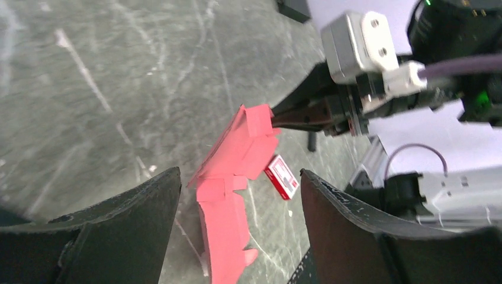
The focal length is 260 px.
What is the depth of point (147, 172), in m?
0.292
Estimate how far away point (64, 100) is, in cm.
25.4
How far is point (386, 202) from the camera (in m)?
0.503
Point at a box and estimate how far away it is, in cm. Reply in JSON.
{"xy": [277, 171], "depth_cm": 41.8}
